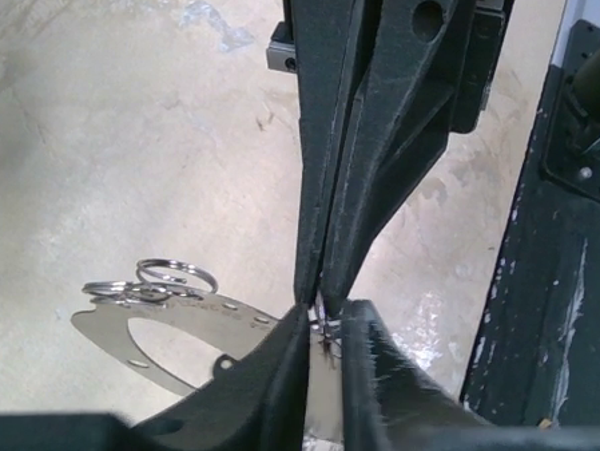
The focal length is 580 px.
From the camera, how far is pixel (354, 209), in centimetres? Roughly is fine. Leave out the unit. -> 15
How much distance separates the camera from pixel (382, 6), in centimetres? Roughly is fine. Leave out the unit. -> 14
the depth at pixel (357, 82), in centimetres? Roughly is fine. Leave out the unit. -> 14
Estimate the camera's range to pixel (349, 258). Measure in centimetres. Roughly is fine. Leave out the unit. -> 15
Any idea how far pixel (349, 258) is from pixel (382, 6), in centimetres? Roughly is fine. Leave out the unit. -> 6
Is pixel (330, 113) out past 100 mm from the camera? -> Yes.
